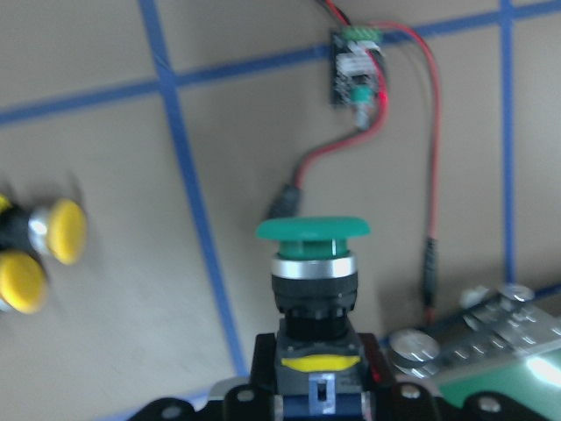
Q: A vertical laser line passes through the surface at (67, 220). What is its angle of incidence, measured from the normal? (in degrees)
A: 39
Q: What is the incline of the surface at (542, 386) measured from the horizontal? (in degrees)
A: 2
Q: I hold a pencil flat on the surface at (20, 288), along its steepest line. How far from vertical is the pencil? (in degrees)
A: 15
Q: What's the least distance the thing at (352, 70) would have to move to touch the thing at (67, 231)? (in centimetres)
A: 19.2
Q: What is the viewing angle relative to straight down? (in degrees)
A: 21
